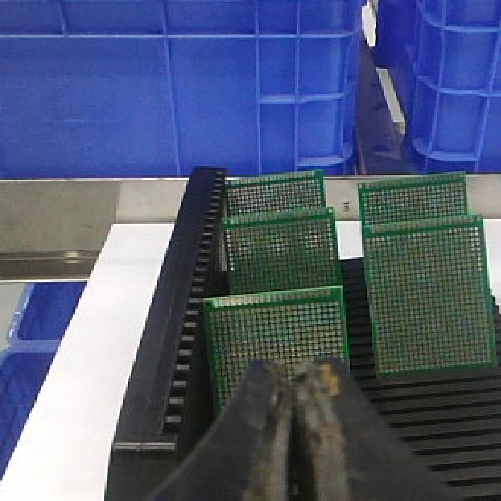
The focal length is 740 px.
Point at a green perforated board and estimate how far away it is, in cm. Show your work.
Pixel: (430, 296)
Opposite edges: (422, 222), (437, 369)
Size in the image = sqrt((437 - 422)^2 + (369 - 222)^2) = 148 px
True size ≈ 7.4 cm
Depth = focal length * true size / size in the image = 740 * 7.4 / 148 = 37.0 cm
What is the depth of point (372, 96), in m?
0.720
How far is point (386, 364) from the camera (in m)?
0.371
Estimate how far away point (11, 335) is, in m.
0.982
